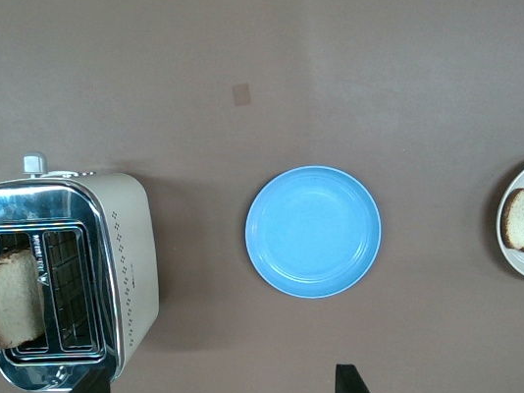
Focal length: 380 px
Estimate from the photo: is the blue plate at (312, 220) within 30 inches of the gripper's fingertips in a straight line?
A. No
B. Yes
B. Yes
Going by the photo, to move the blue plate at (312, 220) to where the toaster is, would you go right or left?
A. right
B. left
B. left
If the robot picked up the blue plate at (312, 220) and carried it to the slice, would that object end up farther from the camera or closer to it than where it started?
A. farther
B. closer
B. closer
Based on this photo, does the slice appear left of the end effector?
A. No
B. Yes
B. Yes
